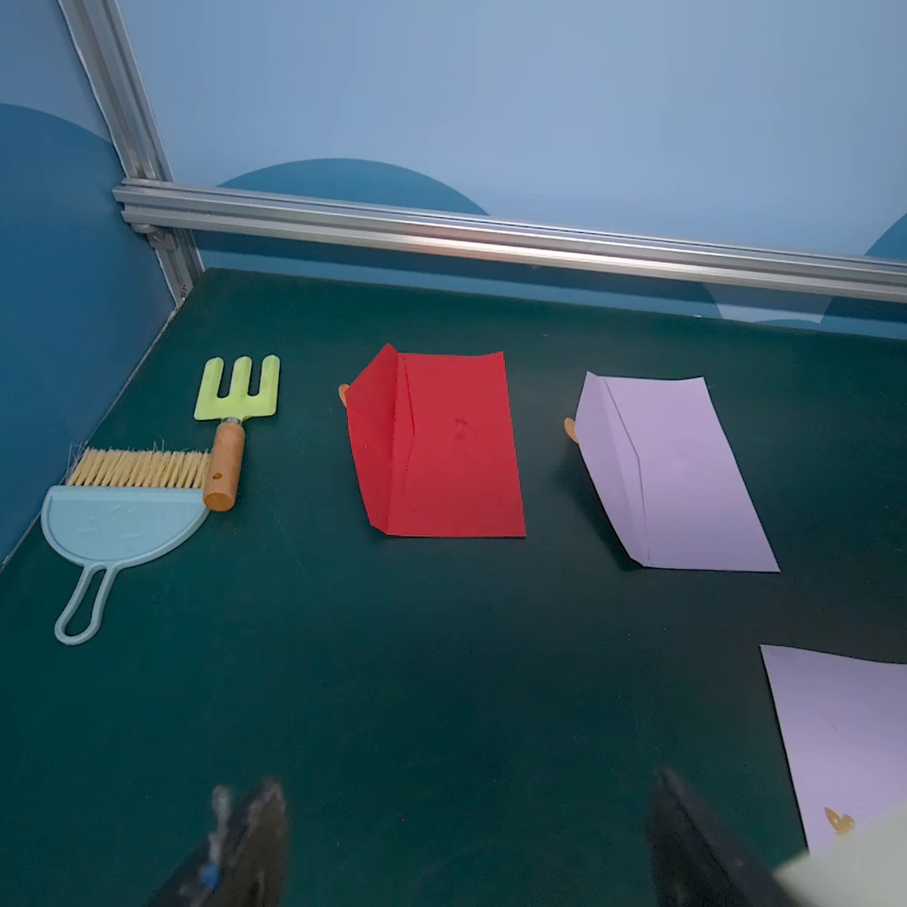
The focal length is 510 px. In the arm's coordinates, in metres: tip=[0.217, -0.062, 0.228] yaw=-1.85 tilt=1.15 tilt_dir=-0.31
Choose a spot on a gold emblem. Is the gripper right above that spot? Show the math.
Gold emblem: pixel (839, 821)
Where the gripper would land: (436, 877)
Error right in the picture ≈ 0.234 m
Error up in the picture ≈ 0.025 m
Picture right, in the arm's axes = (cos(yaw), sin(yaw)) = (cos(-1.85), sin(-1.85)) = (-0.276, -0.961)
Picture up, in the arm's axes = (-sin(yaw), cos(yaw)) = (0.961, -0.276)
Move = error right × picture right + error up × picture up = 0.234 × (-0.276, -0.961) + 0.025 × (0.961, -0.276) = (-0.041, -0.232) m
Goal = tip + move = (0.217, -0.062) + (-0.041, -0.232) = (0.176, -0.294) m
Distance to move = √((-0.041)² + (-0.232)²) = 0.236 m
Lined up (within 0.02 m)? 0.236 ≥ 0.02, so no
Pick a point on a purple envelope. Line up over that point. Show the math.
Purple envelope: pixel (850, 729)
Where the gripper would land: (436, 877)
Error right in the picture ≈ 0.264 m
Error up in the picture ≈ 0.074 m
Picture right, in the arm's axes = (cos(yaw), sin(yaw)) = (cos(-1.85), sin(-1.85)) = (-0.276, -0.961)
Picture up, in the arm's axes = (-sin(yaw), cos(yaw)) = (0.961, -0.276)
Move = error right × picture right + error up × picture up = 0.264 × (-0.276, -0.961) + 0.074 × (0.961, -0.276) = (-0.002, -0.274) m
Goal = tip + move = (0.217, -0.062) + (-0.002, -0.274) = (0.215, -0.336) m
Distance to move = √((-0.002)² + (-0.274)²) = 0.274 m
Already lined up (within 0.02 m)? 0.274 ≥ 0.02, so no
